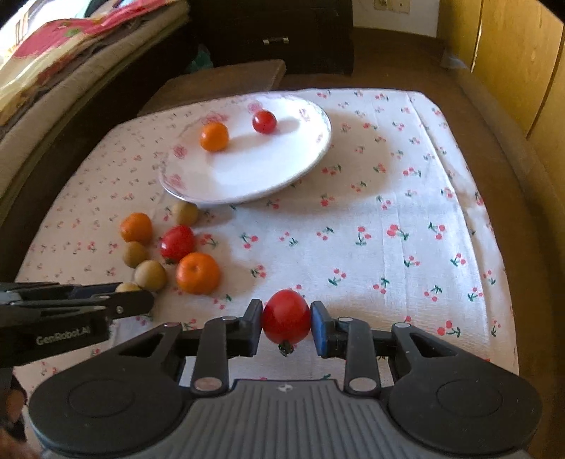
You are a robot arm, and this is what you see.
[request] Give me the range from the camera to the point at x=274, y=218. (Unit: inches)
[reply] The point at x=274, y=218 sits about 9.2 in away.
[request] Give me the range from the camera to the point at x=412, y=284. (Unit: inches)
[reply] The point at x=412, y=284 sits about 7.1 in away.
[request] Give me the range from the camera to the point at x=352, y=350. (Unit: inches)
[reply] The point at x=352, y=350 sits about 3.0 in away.
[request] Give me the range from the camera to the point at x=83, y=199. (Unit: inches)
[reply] The point at x=83, y=199 sits about 11.9 in away.
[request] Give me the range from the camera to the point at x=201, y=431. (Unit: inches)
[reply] The point at x=201, y=431 sits about 1.6 in away.
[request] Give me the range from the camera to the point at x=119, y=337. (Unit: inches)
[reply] The point at x=119, y=337 sits about 7.6 in away.
